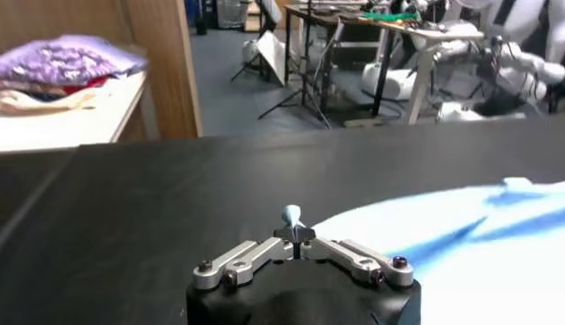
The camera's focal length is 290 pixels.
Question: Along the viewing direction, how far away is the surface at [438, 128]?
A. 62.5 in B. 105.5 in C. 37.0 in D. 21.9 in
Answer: D

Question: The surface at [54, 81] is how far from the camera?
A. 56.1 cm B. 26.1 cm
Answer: A

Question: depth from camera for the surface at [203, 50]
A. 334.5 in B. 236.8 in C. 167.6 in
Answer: C

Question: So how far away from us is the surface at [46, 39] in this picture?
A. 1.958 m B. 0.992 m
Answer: B

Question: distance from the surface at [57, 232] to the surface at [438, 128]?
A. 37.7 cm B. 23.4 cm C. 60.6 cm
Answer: C

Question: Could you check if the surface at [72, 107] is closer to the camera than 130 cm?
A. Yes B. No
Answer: A

